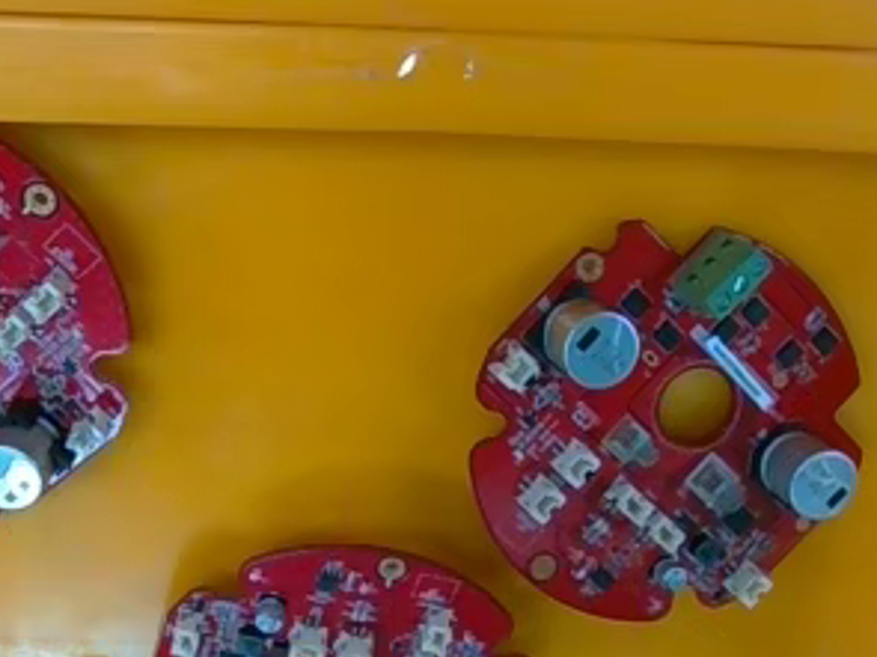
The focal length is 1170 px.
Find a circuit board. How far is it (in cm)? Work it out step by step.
Location: (587, 480)
Edges: (532, 577), (804, 274)
Size in pixels = √((804 - 532)² + (577 - 274)²) = 407 px
True size ≈ 9.0 cm
Distance from the camera = focal length · true size / size in pixels = 1170 · 9.0 / 407 = 25.9 cm
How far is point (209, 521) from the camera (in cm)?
27.4
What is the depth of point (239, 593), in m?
0.281
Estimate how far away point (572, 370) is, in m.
0.235
